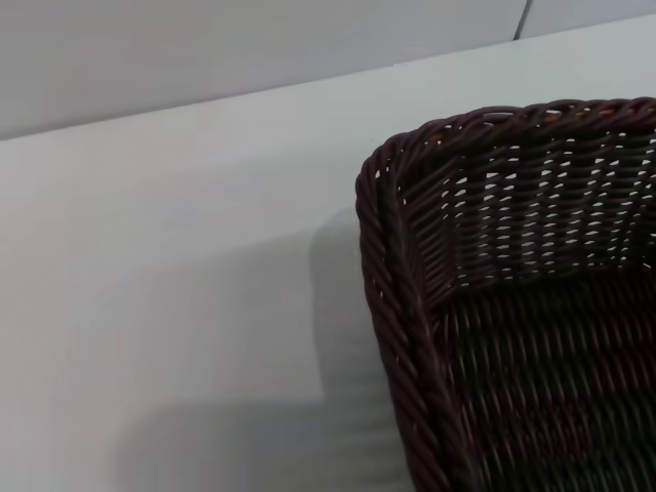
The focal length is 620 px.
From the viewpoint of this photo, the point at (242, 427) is 13.4 inches away.
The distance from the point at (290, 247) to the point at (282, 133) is 4.0 inches.
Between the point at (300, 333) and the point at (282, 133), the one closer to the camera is the point at (300, 333).
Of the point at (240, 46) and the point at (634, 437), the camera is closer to the point at (634, 437).
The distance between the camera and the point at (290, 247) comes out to 16.0 inches.
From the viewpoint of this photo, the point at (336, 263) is 15.8 inches away.
